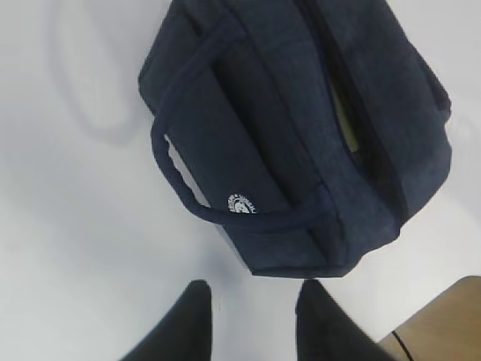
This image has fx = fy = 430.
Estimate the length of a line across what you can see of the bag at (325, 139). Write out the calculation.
Real size ≈ 20.8 cm
Edges: (151, 139), (446, 139)
Size in pixels = 446 − 151 = 295 px
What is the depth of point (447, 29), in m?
0.56
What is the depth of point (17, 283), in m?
0.37
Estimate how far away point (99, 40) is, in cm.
40.7
